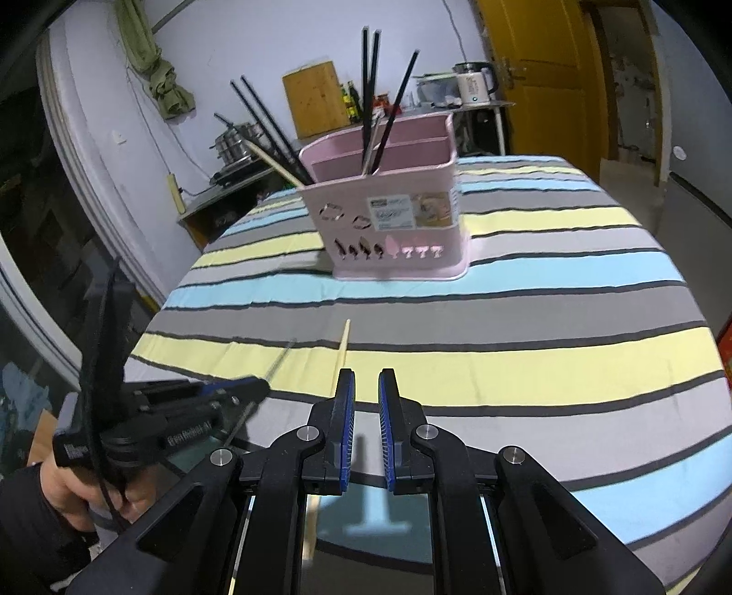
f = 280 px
lens-to-spot at (388, 226) distance (cm)	24.0
the spot at (204, 374) or the spot at (249, 179) in front	spot at (204, 374)
nearer item, the spot at (293, 154) vs the spot at (304, 233)	spot at (293, 154)
estimated 3D distance, the spot at (388, 226) to the spot at (547, 136) (cm)	169.5
distance between the spot at (482, 237) and the spot at (204, 374) (cm)	33.6
closest between the spot at (482, 237) and the spot at (547, 136)	spot at (482, 237)
3D distance between the spot at (249, 179) and the spot at (304, 233) (cm)	100.4
